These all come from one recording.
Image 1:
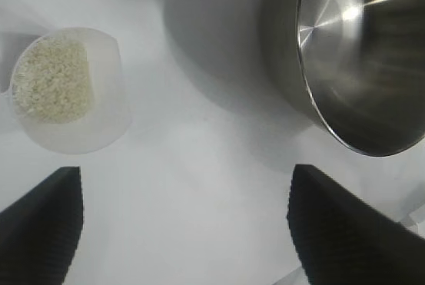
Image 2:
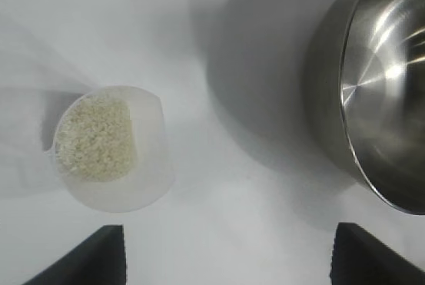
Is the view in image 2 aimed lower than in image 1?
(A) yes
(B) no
B
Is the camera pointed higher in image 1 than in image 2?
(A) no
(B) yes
A
